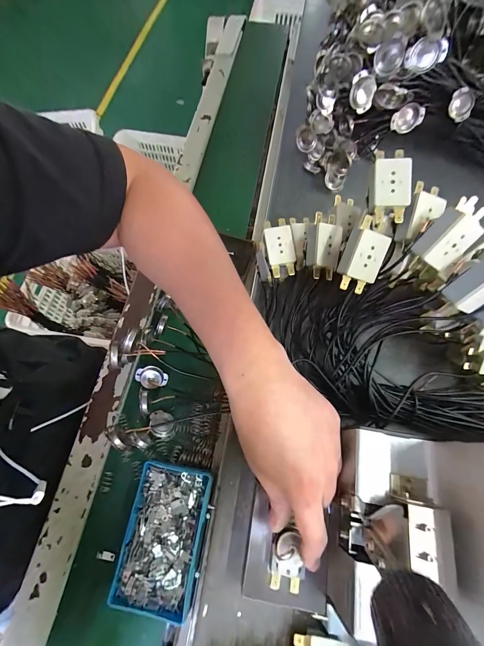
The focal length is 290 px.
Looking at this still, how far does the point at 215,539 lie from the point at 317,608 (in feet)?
0.311

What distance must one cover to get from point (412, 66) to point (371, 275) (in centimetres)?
26.9

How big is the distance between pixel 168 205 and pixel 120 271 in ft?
2.777

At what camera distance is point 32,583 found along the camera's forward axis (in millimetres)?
271

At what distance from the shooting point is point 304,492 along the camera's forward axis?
19.2 centimetres

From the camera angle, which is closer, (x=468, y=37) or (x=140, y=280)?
(x=140, y=280)

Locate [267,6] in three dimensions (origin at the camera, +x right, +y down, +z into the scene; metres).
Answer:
(0.075, -0.933, 0.852)

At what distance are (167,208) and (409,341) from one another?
0.964 feet

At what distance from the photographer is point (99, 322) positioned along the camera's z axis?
870 mm

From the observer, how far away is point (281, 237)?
29.0 cm

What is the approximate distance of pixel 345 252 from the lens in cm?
24.0

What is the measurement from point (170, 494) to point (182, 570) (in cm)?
6.2

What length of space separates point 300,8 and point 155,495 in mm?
1181

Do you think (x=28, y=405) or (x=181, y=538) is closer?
(x=181, y=538)

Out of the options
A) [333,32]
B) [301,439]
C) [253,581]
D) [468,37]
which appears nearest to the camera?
[301,439]

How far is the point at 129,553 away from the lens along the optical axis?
0.265 metres

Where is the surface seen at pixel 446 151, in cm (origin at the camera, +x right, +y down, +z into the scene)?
(31.0, -25.9, 43.8)

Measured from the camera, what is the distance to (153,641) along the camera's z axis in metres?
0.263

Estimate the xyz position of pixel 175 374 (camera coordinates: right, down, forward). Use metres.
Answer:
(-0.079, 0.061, 0.343)

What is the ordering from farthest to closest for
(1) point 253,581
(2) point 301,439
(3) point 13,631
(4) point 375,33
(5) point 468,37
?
(5) point 468,37, (4) point 375,33, (3) point 13,631, (1) point 253,581, (2) point 301,439

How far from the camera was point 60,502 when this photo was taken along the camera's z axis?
296mm

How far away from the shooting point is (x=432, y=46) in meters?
0.299

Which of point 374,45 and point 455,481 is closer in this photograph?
point 455,481
